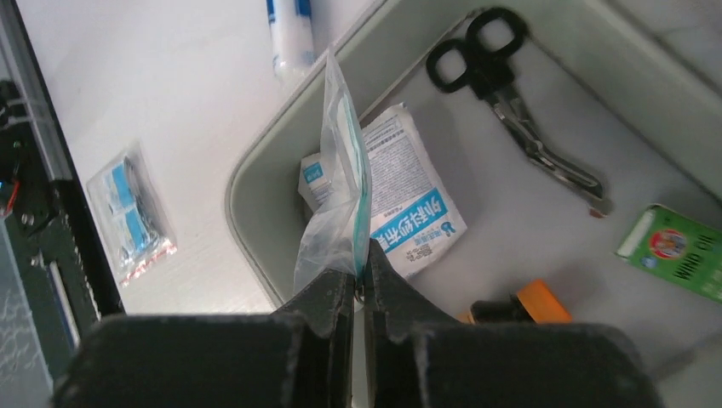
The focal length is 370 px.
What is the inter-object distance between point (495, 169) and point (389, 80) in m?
0.093

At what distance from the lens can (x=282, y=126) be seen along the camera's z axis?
215 mm

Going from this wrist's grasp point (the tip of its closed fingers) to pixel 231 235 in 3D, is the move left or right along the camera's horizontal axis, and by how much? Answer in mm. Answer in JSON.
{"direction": "left", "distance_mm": 80}

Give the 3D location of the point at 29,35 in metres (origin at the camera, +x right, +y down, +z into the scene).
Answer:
(-0.421, -0.213, 0.456)

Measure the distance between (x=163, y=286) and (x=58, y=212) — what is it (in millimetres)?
187

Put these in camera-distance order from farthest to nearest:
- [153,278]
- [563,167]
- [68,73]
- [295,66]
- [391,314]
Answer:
[68,73], [153,278], [295,66], [563,167], [391,314]

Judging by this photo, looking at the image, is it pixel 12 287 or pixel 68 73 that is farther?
pixel 12 287

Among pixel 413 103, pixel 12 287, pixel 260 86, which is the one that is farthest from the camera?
pixel 12 287

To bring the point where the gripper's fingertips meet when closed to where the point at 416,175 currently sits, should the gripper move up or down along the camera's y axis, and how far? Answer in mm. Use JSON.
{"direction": "up", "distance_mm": 35}

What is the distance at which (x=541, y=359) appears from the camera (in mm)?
32

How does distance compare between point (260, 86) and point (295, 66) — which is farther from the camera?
point (260, 86)

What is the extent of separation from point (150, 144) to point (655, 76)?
407 millimetres

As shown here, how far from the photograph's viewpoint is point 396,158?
228mm

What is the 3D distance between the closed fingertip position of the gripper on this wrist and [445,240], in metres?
0.094

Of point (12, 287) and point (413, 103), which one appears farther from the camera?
point (12, 287)

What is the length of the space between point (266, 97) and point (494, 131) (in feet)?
0.630

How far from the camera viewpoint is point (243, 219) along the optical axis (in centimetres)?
23.0

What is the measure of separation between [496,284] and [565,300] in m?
0.041

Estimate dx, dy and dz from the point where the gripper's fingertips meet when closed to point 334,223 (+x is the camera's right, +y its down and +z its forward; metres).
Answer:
(-0.009, -0.010, -0.016)

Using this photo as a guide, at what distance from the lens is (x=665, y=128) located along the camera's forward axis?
180 millimetres

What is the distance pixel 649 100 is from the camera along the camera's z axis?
0.173m

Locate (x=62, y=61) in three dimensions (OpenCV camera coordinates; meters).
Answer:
(-0.358, -0.170, 0.430)

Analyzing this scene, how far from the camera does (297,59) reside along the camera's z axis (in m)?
0.276

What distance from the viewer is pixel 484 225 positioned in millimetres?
239

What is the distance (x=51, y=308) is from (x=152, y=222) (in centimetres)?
20.7

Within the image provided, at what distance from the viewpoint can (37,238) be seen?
44.7cm

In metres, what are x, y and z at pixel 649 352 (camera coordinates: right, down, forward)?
(0.162, 0.084, 0.206)
